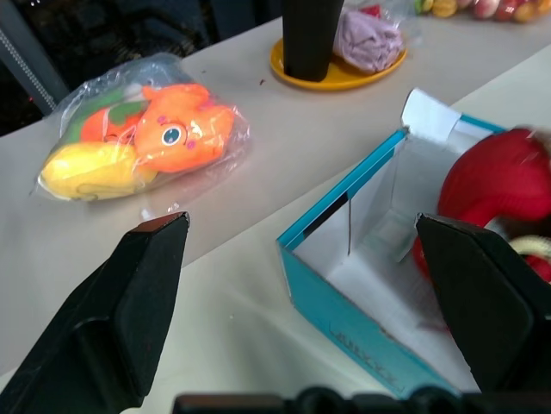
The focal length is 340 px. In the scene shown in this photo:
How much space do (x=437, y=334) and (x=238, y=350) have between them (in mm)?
127

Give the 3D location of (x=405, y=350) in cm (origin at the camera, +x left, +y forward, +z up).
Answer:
(-5.4, 14.2, -6.0)

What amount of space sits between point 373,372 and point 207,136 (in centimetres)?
23.2

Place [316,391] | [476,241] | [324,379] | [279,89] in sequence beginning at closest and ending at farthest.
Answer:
[316,391] → [476,241] → [324,379] → [279,89]

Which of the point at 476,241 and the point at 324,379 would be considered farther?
the point at 324,379

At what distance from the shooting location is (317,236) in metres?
0.208

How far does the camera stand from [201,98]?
336 millimetres

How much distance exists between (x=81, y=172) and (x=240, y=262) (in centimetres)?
14.6

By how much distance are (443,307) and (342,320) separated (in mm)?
93

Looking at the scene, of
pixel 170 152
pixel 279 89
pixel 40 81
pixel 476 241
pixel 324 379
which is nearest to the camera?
pixel 476 241

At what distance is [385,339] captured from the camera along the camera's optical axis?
0.485ft

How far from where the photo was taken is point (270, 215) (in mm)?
289

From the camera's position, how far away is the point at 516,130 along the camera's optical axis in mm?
186

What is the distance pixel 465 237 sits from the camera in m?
0.080

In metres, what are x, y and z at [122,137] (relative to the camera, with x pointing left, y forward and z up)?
(0.134, 0.298, 0.061)

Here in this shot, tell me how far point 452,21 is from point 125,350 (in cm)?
55.4

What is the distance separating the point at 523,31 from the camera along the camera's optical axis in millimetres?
423

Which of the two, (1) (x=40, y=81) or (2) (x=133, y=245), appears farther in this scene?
(1) (x=40, y=81)

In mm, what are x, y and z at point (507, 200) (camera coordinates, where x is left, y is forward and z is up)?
(-115, 168, 4)

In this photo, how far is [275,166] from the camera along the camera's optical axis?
0.324 m

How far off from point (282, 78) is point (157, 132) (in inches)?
7.80

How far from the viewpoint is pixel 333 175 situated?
31.4cm

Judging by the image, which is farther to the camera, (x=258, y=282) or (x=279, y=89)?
(x=279, y=89)
